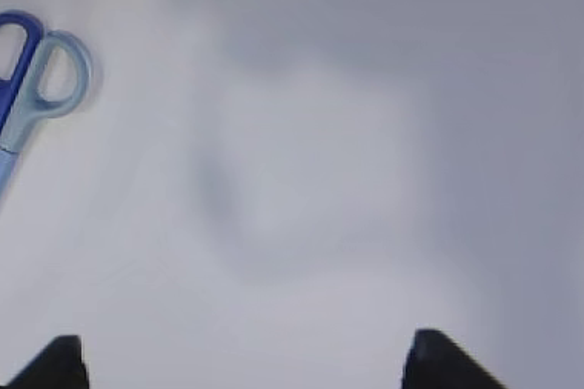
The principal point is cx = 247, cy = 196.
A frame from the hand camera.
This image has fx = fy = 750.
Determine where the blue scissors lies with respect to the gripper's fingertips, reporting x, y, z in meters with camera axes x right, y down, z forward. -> (-0.095, -0.063, 0.196)
